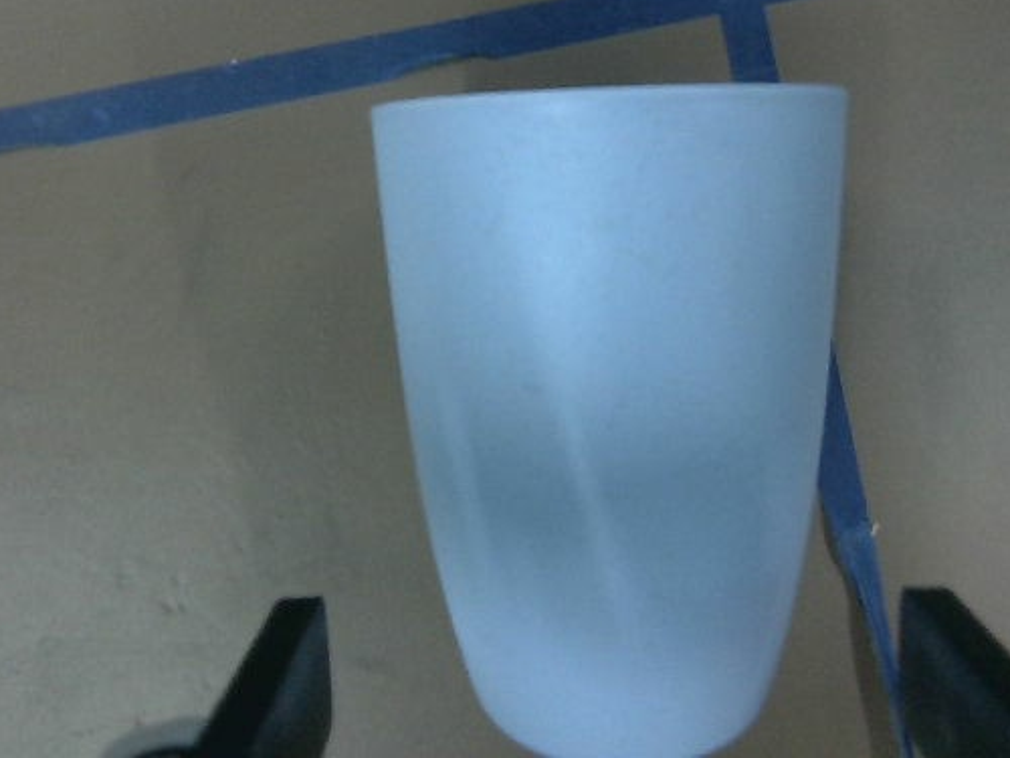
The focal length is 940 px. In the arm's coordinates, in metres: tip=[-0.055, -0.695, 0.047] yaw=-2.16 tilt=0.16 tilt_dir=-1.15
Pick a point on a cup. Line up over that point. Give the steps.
Cup: at (611, 257)
Going straight down, the gripper lands at: (607, 614)
Offset right in the picture ≈ -0.003 m
Offset up in the picture ≈ 0.059 m
Picture right, in the arm's axes = (cos(yaw), sin(yaw)) = (cos(-2.16), sin(-2.16)) = (-0.556, -0.831)
Picture up, in the arm's axes = (-sin(yaw), cos(yaw)) = (0.831, -0.556)
Move = offset right × picture right + offset up × picture up = -0.003 × (-0.556, -0.831) + 0.059 × (0.831, -0.556) = (0.051, -0.030) m
Goal = tip + move = (-0.055, -0.695) + (0.051, -0.030) = (-0.004, -0.725) m
Distance to move = √(0.051² + (-0.030)²) = 0.059 m
Already lined up (within 0.02 m)? 0.059 ≥ 0.02, so no
